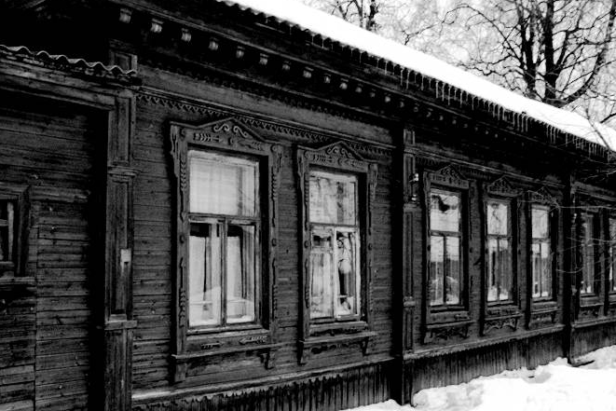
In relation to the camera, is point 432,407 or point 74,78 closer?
point 74,78

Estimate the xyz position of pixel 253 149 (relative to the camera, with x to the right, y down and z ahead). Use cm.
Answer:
(-56, -57, 680)

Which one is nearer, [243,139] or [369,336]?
[243,139]

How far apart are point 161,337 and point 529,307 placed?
8.05 meters

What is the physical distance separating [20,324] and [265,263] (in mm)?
2723

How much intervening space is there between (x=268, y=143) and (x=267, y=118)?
261 millimetres

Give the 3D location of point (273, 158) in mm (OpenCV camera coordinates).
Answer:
(-365, -486, 7006)

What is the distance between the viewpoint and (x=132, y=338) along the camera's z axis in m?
5.38

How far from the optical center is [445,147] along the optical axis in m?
9.97

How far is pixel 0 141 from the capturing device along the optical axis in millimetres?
4687

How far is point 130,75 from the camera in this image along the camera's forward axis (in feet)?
17.2

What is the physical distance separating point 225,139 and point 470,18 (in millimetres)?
16766

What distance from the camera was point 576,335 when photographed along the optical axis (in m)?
13.7

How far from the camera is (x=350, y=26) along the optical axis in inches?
362

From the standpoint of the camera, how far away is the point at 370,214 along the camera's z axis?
8423 mm

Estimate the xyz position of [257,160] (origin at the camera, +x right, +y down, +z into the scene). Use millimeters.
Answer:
(-528, -465, 6968)

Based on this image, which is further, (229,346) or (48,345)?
(229,346)

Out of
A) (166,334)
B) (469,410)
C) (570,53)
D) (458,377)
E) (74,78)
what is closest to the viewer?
(74,78)

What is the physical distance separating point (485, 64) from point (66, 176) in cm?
1876

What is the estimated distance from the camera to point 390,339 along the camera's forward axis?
28.7ft

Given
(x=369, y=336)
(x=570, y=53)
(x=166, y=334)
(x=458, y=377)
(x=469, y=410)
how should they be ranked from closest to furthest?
1. (x=166, y=334)
2. (x=469, y=410)
3. (x=369, y=336)
4. (x=458, y=377)
5. (x=570, y=53)

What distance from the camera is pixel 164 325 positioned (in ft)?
19.2

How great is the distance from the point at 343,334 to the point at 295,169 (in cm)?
207
